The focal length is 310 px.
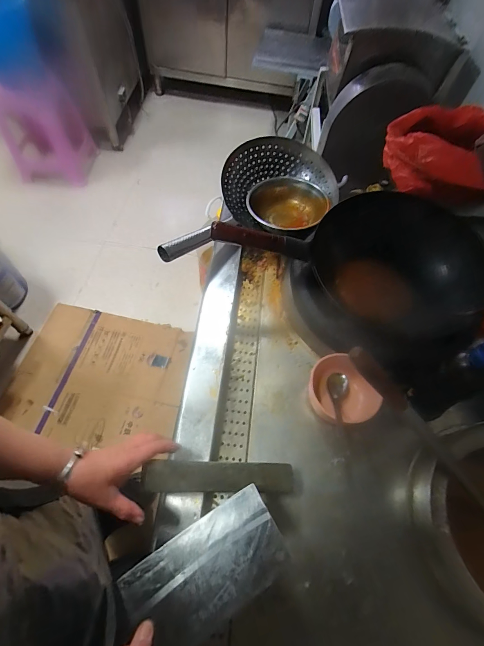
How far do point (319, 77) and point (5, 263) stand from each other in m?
1.742

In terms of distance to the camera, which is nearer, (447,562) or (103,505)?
(103,505)

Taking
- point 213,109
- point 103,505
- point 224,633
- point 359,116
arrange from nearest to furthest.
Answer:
point 103,505 → point 224,633 → point 359,116 → point 213,109

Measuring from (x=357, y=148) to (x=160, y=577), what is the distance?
5.096 ft

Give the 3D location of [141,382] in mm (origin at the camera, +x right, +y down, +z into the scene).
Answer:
(-430, 256, 1321)

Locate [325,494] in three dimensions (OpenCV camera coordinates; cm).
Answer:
(14.0, 28.7, 52.0)

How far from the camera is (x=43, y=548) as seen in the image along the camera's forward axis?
1.275ft

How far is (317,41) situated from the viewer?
1.861 metres

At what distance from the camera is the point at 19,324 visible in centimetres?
129.6

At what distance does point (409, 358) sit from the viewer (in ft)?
1.803

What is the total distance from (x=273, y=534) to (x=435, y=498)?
0.892ft

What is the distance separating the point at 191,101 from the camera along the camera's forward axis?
2.395 m

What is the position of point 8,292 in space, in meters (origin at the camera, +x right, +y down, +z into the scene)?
(-0.965, -0.128, 1.280)

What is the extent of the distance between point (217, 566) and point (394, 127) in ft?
3.640

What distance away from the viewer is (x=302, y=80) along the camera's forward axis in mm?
1885

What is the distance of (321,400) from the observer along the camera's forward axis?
0.599 m

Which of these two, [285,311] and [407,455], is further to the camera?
[285,311]

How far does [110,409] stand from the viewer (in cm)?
119.7

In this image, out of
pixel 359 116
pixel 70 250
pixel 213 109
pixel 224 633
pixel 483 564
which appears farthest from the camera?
pixel 213 109

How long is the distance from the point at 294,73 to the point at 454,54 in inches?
39.42

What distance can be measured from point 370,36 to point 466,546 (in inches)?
59.01

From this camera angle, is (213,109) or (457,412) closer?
(457,412)

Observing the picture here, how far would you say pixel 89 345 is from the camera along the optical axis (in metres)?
1.368
